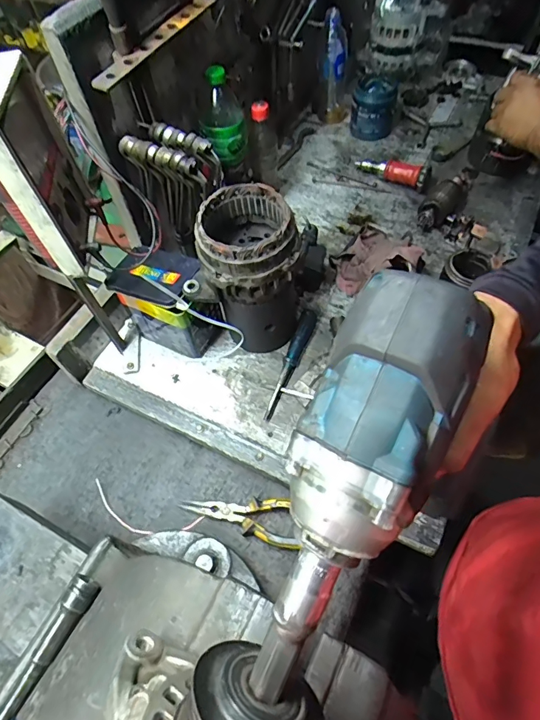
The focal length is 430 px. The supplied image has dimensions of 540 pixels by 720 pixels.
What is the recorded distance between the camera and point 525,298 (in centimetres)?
23.9

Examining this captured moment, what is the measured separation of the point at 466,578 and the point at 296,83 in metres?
1.09

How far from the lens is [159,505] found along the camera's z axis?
61.9cm

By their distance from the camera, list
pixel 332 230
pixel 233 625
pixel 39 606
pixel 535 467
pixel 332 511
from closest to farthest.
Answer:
1. pixel 332 511
2. pixel 233 625
3. pixel 39 606
4. pixel 332 230
5. pixel 535 467

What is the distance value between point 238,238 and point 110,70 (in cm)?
24.5

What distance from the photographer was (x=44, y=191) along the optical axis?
42.2 centimetres

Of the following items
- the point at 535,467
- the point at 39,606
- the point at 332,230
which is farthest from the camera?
the point at 535,467

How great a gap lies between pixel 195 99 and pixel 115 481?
2.017ft

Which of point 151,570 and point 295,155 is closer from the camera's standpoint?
point 151,570

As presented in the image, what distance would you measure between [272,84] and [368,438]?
903mm

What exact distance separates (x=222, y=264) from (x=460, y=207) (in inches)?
21.95

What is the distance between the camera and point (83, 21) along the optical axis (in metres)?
0.47

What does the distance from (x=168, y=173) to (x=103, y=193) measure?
125 mm

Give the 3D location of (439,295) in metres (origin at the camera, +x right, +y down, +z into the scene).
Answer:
(0.065, -0.025, 0.164)

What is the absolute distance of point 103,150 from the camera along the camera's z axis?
56.2cm

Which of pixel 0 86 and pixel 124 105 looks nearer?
pixel 0 86

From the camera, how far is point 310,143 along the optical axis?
1.02 meters

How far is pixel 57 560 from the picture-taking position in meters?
0.44

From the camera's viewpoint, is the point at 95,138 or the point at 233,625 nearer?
the point at 233,625

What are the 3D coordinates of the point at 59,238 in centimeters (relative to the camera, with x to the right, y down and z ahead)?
(-21.6, -12.5, 43.8)

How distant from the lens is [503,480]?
4.868 feet

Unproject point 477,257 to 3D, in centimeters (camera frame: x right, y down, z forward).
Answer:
(33.4, -16.5, 68.7)

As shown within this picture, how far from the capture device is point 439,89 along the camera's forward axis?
3.550 ft
